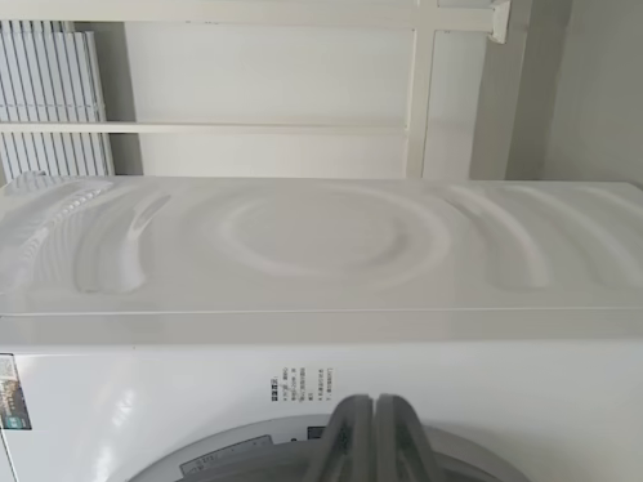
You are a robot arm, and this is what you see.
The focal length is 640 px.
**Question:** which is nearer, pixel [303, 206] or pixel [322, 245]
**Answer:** Pixel [322, 245]

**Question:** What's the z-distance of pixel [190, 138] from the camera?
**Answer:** 1.18 m

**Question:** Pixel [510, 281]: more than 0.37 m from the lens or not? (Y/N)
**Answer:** Y

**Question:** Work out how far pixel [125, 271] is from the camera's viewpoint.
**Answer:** 0.52 m

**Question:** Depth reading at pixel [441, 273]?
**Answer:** 0.52 m

